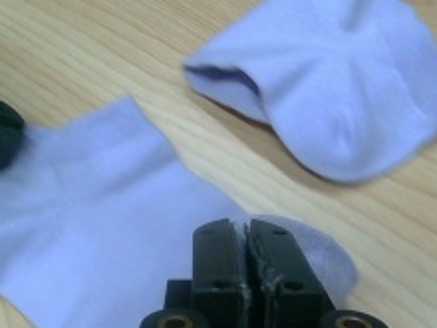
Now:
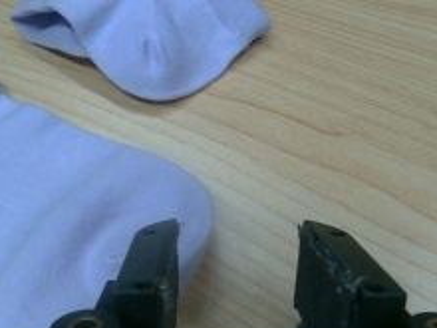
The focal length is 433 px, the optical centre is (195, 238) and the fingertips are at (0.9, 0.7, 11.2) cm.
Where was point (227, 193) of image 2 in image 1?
[401, 292]
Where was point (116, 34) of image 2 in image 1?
[304, 105]
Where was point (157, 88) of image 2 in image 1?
[341, 168]
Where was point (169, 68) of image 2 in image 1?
[358, 150]
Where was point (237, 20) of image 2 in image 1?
[433, 100]
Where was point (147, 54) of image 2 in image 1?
[337, 132]
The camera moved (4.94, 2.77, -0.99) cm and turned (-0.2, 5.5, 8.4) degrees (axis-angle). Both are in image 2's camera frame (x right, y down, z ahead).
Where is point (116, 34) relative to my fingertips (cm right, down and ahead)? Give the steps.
Match in image 1: (304, 105)
Lens distortion: small
With the camera's turn undone = (304, 105) rotated by (0.2, -5.5, -8.4) degrees = (241, 94)
Parallax in x = 241 − 116 = 125 px
Pixels from centre = 241 − 195 = 46 px
Depth = (focal length × move right − pixels from centre × move ahead) / parallax = (433 × 4.94 − 46 × (-0.99)) / 125 = (2139.02 − (-45.54)) / 125 = 2184.56 / 125 = 17.5 cm
Right of the camera = (x − centre x) × depth / focal length = (116 − 195) × 17.5 / 433 = -3.2 cm
Down from the camera = (y − centre y) × depth / focal length = (34 − 238) × 17.5 / 433 = -8.2 cm
From the fingertips = (right, down, depth) − fingertips = (-3.2, -8.2, 17.5) − (0.9, 0.7, 11.2) = (-4.1, -8.9, 6.3) cm
Is that point where the fingertips would close? no
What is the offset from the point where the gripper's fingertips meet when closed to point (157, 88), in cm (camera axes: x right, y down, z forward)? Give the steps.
Match in image 1: (341, 168)
Lens distortion: small
With the camera's turn undone = (341, 168) rotated by (0.2, -5.5, -8.4) degrees = (285, 151)
Parallax in x = 285 − 157 = 128 px
Pixels from centre = 285 − 195 = 90 px
Depth = (focal length × move right − pixels from centre × move ahead) / parallax = (433 × 4.94 − 90 × (-0.99)) / 128 = (2139.02 − (-89.1)) / 128 = 2228.12 / 128 = 17.4 cm
Right of the camera = (x − centre x) × depth / focal length = (157 − 195) × 17.4 / 433 = -1.5 cm
Down from the camera = (y − centre y) × depth / focal length = (88 − 238) × 17.4 / 433 = -6.0 cm
From the fingertips = (right, down, depth) − fingertips = (-1.5, -6.0, 17.4) − (0.9, 0.7, 11.2) = (-2.4, -6.7, 6.2) cm
Is that point where the fingertips would close? no
